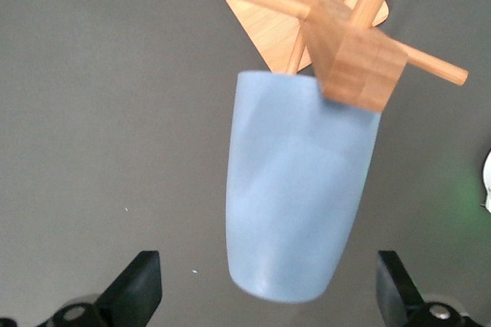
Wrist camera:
**Question:** How far into the scene is the light-blue cup seen at (300, 146), counting from the camera?
**Answer:** 15.8 cm

**Question:** Measure the width of the light-blue cup seen at (300, 146) from the image.
**Answer:** 6.6 cm

